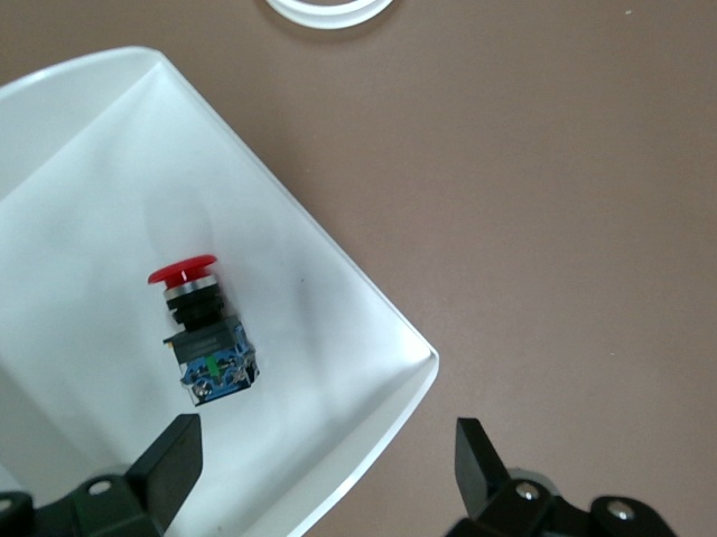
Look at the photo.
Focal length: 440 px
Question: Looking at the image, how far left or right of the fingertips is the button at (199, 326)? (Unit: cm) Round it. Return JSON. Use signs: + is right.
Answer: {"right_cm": -8}

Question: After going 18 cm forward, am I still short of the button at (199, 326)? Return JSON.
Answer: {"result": false}

